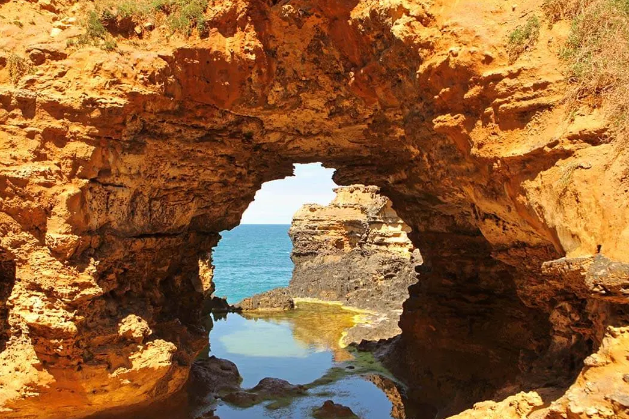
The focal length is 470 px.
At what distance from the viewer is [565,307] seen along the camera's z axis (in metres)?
6.30

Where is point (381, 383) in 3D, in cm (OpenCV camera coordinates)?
(211, 545, 1462)

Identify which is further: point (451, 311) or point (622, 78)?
point (451, 311)

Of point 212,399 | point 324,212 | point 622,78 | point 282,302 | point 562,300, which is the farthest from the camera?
point 324,212

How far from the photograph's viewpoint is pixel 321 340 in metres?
19.9

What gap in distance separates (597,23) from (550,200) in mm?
2335

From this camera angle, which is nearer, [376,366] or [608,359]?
[608,359]

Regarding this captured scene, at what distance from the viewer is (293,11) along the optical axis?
820 cm

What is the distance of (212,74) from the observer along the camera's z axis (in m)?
8.94

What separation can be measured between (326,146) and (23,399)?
8003 millimetres

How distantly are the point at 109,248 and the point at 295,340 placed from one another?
41.7 ft

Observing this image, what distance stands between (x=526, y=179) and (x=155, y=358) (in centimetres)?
718

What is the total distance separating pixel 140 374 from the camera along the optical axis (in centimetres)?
870

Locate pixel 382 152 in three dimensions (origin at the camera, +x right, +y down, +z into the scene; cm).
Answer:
(172, -145, 1180)

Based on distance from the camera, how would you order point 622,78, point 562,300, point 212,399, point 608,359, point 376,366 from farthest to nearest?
point 376,366, point 212,399, point 562,300, point 622,78, point 608,359

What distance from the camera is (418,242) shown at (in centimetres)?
1555

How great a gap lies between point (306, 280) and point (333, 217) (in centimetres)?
529

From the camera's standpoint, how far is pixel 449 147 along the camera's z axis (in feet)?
25.3

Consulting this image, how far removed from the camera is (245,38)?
28.5 ft

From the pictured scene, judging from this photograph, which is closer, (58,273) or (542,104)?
(542,104)

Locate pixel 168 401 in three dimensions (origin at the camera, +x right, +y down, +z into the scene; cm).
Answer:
(-342, 451, 1097)

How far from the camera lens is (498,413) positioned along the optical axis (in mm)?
5607

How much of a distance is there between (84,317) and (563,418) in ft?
24.0
